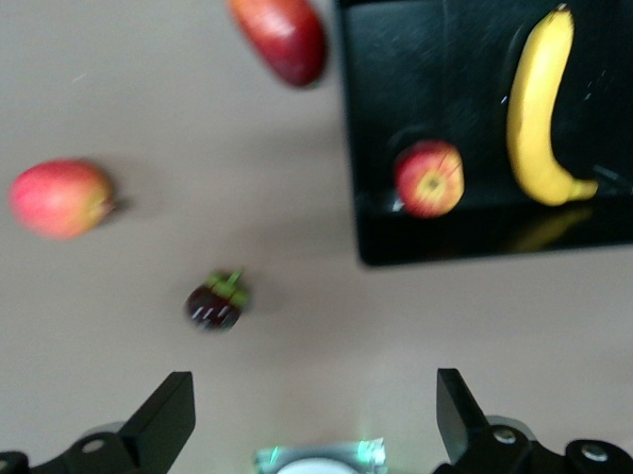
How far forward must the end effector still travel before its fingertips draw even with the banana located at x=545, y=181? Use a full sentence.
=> The gripper's remaining advance to be level with the banana located at x=545, y=181 is 0.258 meters.
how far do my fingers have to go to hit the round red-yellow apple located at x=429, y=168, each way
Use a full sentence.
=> Along the gripper's own axes, the round red-yellow apple located at x=429, y=168 is offset from the fingertips by 0.088 meters to the right, 0.093 meters up and 0.220 meters forward.
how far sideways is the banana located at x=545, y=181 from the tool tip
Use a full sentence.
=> The lateral shift required before the jaws line up with the banana located at x=545, y=181 is 0.213 meters to the right.
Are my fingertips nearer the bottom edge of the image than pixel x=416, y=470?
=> No.
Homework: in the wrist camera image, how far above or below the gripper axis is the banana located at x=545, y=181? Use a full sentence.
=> According to the wrist camera, the banana located at x=545, y=181 sits relative to the claw's center line at 0.083 meters up.
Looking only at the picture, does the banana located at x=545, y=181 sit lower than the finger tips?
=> No.
